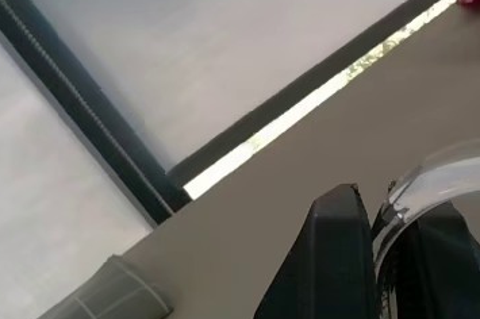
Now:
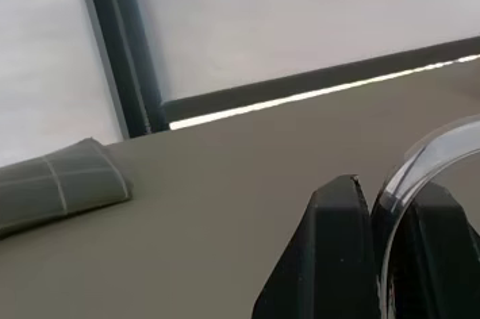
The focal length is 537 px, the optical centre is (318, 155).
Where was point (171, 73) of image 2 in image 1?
[163, 141]
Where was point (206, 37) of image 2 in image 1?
[179, 93]
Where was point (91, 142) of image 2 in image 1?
[115, 260]
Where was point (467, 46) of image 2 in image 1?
out of view
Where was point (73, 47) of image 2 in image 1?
[62, 156]
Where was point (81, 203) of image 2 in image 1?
out of view
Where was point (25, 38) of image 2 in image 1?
[15, 168]
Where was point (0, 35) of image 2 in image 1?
out of view
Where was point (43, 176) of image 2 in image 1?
out of view
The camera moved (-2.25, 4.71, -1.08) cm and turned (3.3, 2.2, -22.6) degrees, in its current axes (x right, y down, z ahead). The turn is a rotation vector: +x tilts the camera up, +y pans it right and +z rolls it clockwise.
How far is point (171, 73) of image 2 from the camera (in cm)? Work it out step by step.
In image 1: (163, 141)
Lens distortion: small
Without the rotation = (163, 141) rotated by (-3.3, -2.2, 22.6) degrees = (153, 108)
Disparity in y = 108 - 73 = 35 px
Pixels from centre = 108 - 155 = -47 px
Depth = (focal length * move down - pixels from centre * move ahead) / disparity = (537 * 4.71 - (-47) * (-1.08)) / 35 = (2529.27 - 50.76) / 35 = 2478.51 / 35 = 70.8 cm
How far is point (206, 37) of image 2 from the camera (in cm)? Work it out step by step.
In image 1: (179, 93)
Lens distortion: small
Without the rotation = (179, 93) rotated by (-3.3, -2.2, 22.6) degrees = (187, 70)
Disparity in y = 70 - 37 = 33 px
Pixels from centre = 70 - 155 = -85 px
Depth = (focal length * move down - pixels from centre * move ahead) / disparity = (537 * 4.71 - (-85) * (-1.08)) / 33 = (2529.27 - 91.8) / 33 = 2437.47 / 33 = 73.9 cm
